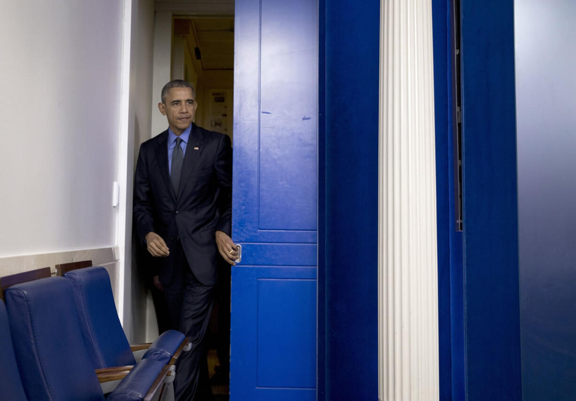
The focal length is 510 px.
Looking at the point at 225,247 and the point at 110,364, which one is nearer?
the point at 110,364

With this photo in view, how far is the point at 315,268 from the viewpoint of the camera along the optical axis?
3.27 m

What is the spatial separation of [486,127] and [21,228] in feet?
6.14

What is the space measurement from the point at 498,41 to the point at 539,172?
0.57 m

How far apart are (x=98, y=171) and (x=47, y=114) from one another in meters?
0.79

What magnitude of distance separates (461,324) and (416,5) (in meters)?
1.45

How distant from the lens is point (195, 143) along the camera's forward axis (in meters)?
3.43

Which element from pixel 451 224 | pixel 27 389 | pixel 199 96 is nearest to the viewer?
pixel 27 389

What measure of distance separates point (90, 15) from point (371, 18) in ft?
4.87

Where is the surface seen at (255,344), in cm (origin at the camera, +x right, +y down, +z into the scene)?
(-20, 90, 322)

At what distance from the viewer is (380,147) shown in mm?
1969

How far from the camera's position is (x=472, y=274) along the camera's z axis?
209 cm

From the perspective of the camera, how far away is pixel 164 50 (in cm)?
446

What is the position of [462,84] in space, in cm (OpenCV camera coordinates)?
(78, -52, 230)

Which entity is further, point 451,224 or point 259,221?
point 259,221

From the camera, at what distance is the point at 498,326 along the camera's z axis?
209cm

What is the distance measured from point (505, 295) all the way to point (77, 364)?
1.65 m

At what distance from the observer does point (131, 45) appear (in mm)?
3396

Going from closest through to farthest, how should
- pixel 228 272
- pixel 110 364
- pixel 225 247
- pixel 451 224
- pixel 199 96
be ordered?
1. pixel 110 364
2. pixel 451 224
3. pixel 225 247
4. pixel 228 272
5. pixel 199 96

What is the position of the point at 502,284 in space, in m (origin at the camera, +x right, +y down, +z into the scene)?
(0.90, 0.35, 2.14)

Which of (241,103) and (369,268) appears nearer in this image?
(369,268)

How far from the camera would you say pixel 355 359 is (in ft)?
9.28

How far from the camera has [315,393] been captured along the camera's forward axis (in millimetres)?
3188
